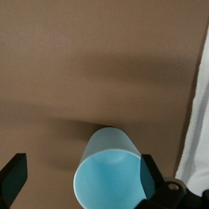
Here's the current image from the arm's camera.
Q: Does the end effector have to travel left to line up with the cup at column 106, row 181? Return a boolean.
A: false
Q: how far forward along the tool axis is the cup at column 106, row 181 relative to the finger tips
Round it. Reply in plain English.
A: Along the tool axis, the cup at column 106, row 181 sits beyond the tool tip by 7 cm.
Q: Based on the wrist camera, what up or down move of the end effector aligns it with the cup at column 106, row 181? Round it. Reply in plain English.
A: On the wrist cam picture, the cup at column 106, row 181 is away from where the fingers aim, vertically, by 5 cm down.
